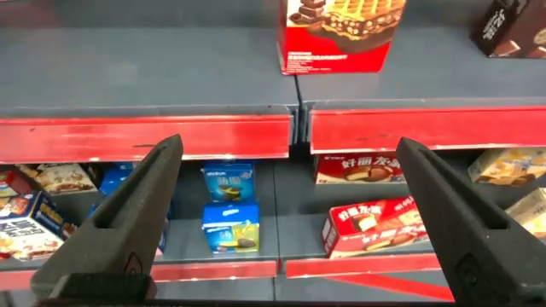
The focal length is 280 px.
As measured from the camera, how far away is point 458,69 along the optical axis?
28.3 centimetres

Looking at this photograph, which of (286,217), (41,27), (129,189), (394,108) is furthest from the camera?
(286,217)

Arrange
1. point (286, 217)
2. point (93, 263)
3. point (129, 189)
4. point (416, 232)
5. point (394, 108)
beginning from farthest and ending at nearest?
1. point (286, 217)
2. point (416, 232)
3. point (394, 108)
4. point (129, 189)
5. point (93, 263)

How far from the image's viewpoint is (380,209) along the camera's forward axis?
1.729 ft

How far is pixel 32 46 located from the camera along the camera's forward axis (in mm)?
304

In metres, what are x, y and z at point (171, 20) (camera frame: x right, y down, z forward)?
(-0.125, -0.167, 0.346)

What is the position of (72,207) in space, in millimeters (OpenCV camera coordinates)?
(-446, 121, 618)

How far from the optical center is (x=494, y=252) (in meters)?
0.069

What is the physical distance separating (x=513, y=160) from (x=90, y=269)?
79.2 cm

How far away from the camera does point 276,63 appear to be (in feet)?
0.950

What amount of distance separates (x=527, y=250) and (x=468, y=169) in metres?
0.763

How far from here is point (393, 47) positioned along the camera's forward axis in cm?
30.7

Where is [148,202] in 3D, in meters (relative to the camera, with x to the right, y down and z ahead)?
(-0.039, 0.015, 0.087)

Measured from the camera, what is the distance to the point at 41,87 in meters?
0.261

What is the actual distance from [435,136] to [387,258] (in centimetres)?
40.6

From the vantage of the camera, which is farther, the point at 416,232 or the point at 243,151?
the point at 416,232

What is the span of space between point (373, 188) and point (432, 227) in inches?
24.02

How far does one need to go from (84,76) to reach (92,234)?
0.263 metres

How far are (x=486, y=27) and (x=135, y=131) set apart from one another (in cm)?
37.5

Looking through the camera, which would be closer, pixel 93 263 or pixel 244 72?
pixel 93 263

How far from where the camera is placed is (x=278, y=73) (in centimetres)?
27.9

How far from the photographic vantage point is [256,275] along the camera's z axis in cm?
58.4

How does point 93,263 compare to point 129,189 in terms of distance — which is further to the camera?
point 129,189
